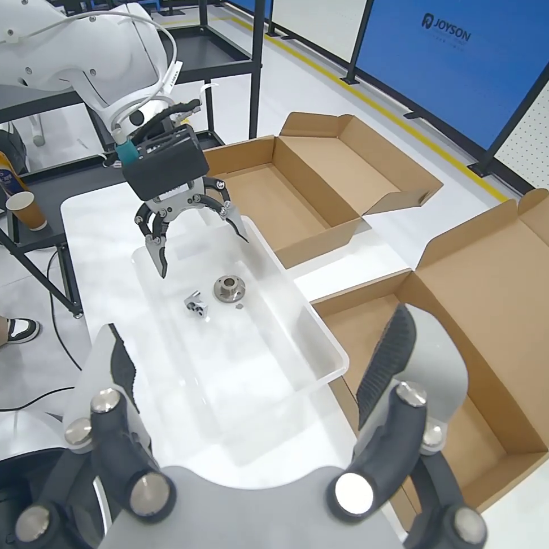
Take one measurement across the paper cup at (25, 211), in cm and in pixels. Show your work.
True size ≈ 11.1 cm
Edge pixels: (16, 194), (35, 230)
Size in pixels = sqrt((35 - 16)^2 + (230 - 194)^2) = 41 px
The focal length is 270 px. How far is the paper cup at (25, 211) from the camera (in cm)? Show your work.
Distance = focal length * true size / size in pixels = 270 * 11.1 / 41 = 73.1 cm
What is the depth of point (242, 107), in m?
1.938
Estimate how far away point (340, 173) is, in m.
0.614
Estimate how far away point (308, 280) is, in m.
0.503
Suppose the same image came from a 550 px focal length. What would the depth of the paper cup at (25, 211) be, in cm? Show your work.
Distance = focal length * true size / size in pixels = 550 * 11.1 / 41 = 148.9 cm
